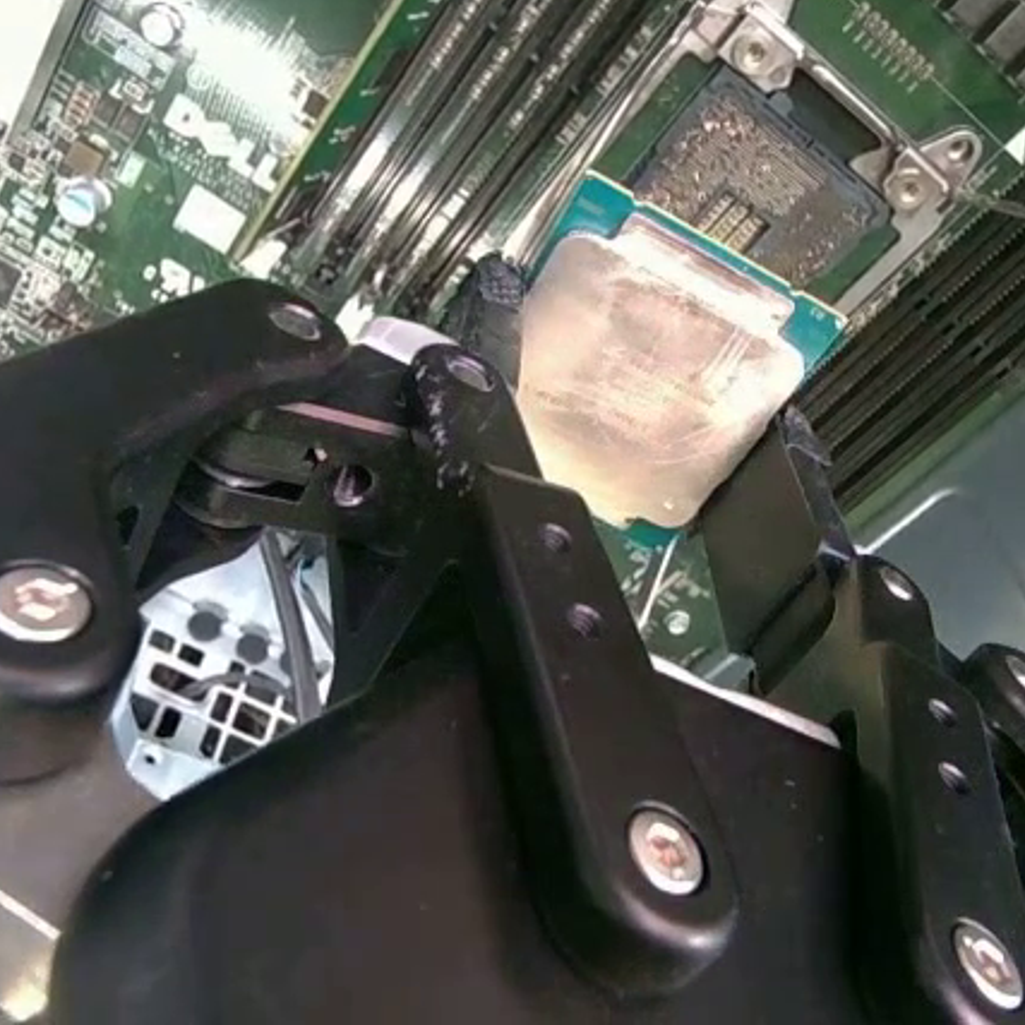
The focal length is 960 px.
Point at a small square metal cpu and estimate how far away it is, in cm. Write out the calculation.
Pixel: (666, 346)
Endpoints: (527, 303), (756, 438)
Apparent size = √((756 - 527)² + (438 - 303)²) = 266 px
Real size ≈ 4.1 cm
Depth = focal length · real size / apparent size = 960 · 4.1 / 266 = 14.8 cm
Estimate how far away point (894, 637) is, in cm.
10.7
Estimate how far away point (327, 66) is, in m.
0.20
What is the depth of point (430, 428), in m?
0.10
